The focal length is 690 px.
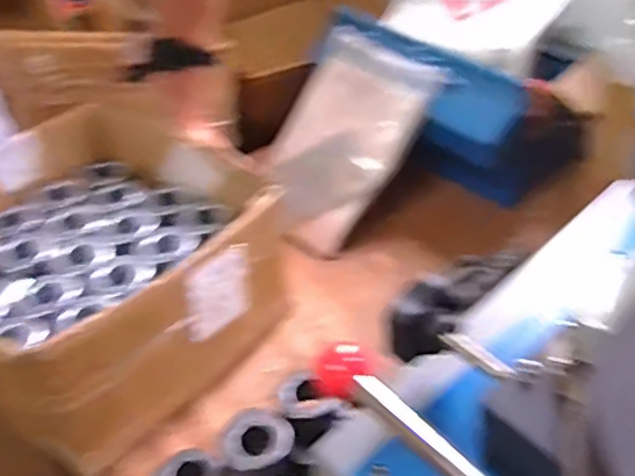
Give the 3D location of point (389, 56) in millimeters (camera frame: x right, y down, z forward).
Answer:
(103, -252, 988)

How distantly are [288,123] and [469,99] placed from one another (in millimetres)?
269

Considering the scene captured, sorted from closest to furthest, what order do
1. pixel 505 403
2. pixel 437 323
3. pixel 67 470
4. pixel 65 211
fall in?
pixel 505 403 < pixel 437 323 < pixel 67 470 < pixel 65 211

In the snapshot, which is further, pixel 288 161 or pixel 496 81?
pixel 288 161

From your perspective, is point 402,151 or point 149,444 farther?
point 402,151

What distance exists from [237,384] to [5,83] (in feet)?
1.645

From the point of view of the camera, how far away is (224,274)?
70.2 centimetres

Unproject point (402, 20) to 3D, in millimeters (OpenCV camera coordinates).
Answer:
(130, -324, 1061)

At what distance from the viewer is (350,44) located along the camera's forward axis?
1.011m

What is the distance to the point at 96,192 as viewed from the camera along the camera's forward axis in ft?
2.851

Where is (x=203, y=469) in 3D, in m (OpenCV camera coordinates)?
(-0.106, 0.218, 0.646)

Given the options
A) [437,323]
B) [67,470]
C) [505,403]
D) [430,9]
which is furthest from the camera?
[430,9]

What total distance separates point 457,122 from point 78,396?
557 millimetres

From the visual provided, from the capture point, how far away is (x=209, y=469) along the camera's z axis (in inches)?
25.38

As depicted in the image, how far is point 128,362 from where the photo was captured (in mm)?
644

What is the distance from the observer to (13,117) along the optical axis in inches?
37.10

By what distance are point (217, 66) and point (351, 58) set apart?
187 mm

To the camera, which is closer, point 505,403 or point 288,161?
point 505,403

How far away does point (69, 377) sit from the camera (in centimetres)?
60.9

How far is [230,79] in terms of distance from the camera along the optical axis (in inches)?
39.72

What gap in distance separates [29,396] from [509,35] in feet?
2.408

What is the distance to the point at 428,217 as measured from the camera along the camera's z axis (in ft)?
3.196

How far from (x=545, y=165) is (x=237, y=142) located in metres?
0.464
